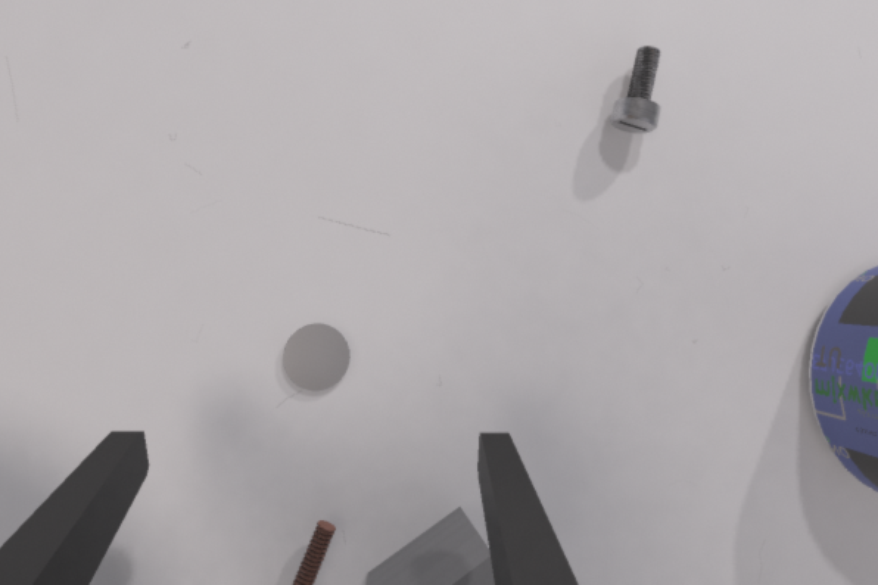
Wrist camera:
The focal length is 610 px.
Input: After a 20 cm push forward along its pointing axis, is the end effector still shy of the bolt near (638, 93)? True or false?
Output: false
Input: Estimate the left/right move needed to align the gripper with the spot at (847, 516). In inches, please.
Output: The off-center distance of the spot at (847, 516) from the gripper centerline is 7.0 in right.
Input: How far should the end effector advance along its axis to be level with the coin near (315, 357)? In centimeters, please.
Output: The forward distance from the fingertips along the gripper's pointing direction to the coin near (315, 357) is 4.3 cm.
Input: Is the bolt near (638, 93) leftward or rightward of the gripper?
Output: In the photo, the bolt near (638, 93) is found to the right of the gripper.
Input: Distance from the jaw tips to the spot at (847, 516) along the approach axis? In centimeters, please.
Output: To be level with the spot at (847, 516), the gripper must still advance 4.8 cm.
